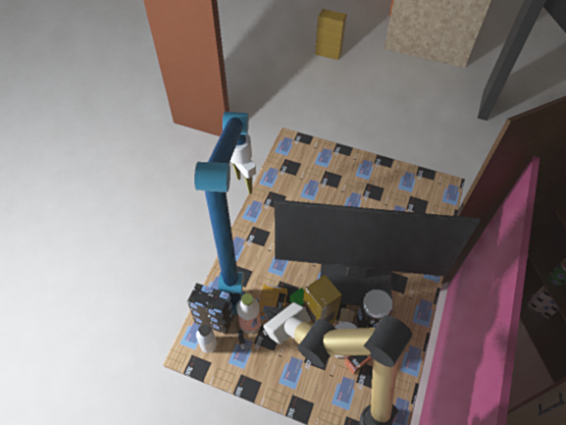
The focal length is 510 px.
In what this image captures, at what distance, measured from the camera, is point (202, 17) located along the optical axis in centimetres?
226.0

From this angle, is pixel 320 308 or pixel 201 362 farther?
pixel 201 362

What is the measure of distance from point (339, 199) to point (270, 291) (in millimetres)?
424

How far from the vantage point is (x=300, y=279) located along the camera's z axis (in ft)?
5.232

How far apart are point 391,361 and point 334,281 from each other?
673 mm

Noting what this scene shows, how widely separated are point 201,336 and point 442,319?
1324mm

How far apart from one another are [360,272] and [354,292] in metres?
0.062

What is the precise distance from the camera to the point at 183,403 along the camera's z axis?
84.31 inches

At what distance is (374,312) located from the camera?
1.388 metres

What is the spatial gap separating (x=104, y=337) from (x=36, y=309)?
365mm

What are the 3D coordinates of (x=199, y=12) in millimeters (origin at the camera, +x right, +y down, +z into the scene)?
(-369, -887, 2243)

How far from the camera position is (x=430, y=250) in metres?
1.390

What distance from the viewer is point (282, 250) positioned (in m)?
1.480

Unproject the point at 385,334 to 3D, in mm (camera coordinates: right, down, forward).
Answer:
(184, 217, 922)

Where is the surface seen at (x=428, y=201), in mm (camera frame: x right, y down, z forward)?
(496, -37, 1757)

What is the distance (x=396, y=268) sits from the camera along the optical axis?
149.4 centimetres

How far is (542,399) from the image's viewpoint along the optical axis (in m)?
1.617

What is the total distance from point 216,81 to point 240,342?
59.88 inches

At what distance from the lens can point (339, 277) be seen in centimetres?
158.9
